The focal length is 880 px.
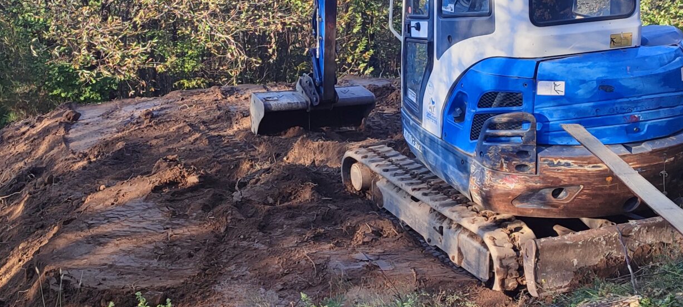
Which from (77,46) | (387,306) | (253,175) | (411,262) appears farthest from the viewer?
(77,46)

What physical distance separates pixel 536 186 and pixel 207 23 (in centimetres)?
896

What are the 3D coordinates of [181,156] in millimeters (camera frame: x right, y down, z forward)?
(-1748, 25, 9488)

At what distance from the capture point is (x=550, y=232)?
6.41 meters

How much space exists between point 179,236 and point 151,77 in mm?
9244

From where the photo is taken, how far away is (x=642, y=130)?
599 cm

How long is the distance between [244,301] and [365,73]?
10479mm

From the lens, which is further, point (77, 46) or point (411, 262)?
point (77, 46)

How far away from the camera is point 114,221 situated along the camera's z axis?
7.43 meters

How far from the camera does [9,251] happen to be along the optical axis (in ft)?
23.9

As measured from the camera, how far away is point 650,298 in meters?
5.16

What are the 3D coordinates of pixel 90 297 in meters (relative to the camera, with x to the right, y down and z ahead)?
(-1.74, 0.99, 6.06)

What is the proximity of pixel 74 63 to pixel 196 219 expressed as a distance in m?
7.07

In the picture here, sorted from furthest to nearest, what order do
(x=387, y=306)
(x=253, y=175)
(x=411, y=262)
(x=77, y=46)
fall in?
(x=77, y=46)
(x=253, y=175)
(x=411, y=262)
(x=387, y=306)

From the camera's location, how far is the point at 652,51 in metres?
6.07

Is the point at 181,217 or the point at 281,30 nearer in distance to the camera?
the point at 181,217

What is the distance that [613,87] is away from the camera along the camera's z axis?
5.82m

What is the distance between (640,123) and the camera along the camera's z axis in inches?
235

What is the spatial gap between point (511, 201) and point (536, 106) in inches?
25.3

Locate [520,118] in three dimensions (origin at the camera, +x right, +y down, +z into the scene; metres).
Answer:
(1.16, -0.23, 5.76)

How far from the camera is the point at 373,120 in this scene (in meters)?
11.0

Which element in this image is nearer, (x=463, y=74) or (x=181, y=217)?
(x=463, y=74)

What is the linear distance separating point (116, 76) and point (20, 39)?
1.81m
